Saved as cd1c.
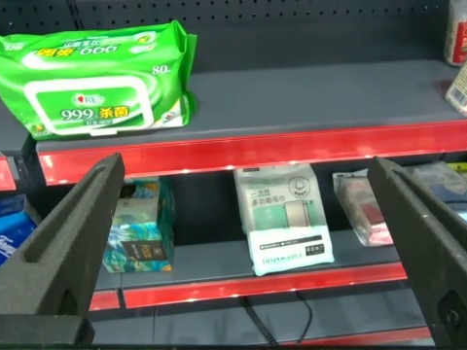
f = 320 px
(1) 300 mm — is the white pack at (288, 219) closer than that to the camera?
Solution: Nope
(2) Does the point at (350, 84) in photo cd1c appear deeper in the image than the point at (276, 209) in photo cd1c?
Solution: Nope
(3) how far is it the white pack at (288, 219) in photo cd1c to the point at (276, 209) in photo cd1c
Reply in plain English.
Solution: The 3D distance between the white pack at (288, 219) in photo cd1c and the point at (276, 209) in photo cd1c comes to 33 mm.
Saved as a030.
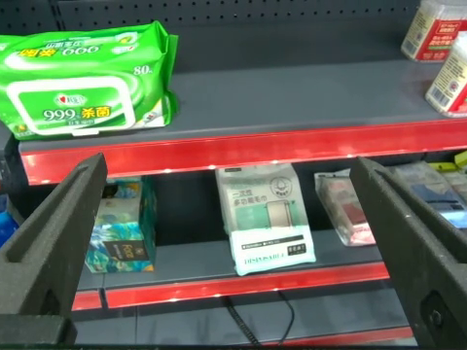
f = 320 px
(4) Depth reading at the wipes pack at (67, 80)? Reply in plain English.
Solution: The scene depth at the wipes pack at (67, 80) is 293 mm.
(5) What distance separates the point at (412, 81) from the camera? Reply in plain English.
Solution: The point at (412, 81) lies at roughly 470 mm from the camera.
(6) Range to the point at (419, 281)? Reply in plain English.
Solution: Measured from the camera, the point at (419, 281) is 93 mm away.
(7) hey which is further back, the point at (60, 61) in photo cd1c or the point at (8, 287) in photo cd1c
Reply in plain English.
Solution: Between the point at (60, 61) in photo cd1c and the point at (8, 287) in photo cd1c, the more distant from the lens is the point at (60, 61) in photo cd1c.
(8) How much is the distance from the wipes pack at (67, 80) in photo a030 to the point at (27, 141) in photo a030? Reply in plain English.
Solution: The distance separating the wipes pack at (67, 80) in photo a030 and the point at (27, 141) in photo a030 is roughly 113 mm.
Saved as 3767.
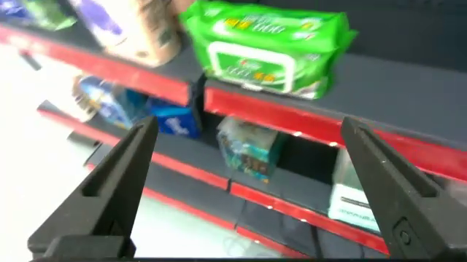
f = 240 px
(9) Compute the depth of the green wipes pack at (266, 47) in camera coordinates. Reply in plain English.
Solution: The camera sees the green wipes pack at (266, 47) at a depth of 282 mm.
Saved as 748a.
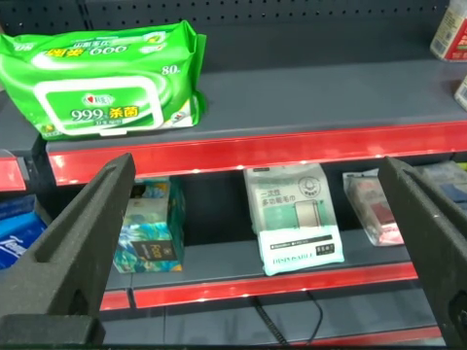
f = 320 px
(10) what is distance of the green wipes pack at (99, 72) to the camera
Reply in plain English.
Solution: The green wipes pack at (99, 72) appears at a camera distance of 303 mm.
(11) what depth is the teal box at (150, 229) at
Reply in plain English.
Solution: The distance from the camera to the teal box at (150, 229) is 562 mm.
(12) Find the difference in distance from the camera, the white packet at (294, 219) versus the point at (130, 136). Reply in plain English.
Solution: The camera's distance to the white packet at (294, 219) is greater than its distance to the point at (130, 136) by 311 mm.
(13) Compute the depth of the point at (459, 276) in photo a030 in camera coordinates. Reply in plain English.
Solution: The distance from the camera to the point at (459, 276) in photo a030 is 80 mm.
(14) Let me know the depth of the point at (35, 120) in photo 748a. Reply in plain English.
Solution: The z-distance from the camera to the point at (35, 120) in photo 748a is 344 mm.
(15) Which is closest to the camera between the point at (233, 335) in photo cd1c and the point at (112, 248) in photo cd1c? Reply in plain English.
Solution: Weighing the point at (233, 335) in photo cd1c against the point at (112, 248) in photo cd1c for camera distance, the nearer is the point at (112, 248) in photo cd1c.
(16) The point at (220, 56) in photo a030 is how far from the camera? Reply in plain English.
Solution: The point at (220, 56) in photo a030 lies at roughly 499 mm from the camera.
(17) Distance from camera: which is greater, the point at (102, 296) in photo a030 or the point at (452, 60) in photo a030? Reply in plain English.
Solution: Between the point at (102, 296) in photo a030 and the point at (452, 60) in photo a030, the more distant from the lens is the point at (102, 296) in photo a030.
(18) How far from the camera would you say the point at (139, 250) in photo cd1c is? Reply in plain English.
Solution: Measured from the camera, the point at (139, 250) in photo cd1c is 616 mm away.
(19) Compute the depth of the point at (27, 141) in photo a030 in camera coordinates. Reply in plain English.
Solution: The camera sees the point at (27, 141) in photo a030 at a depth of 352 mm.
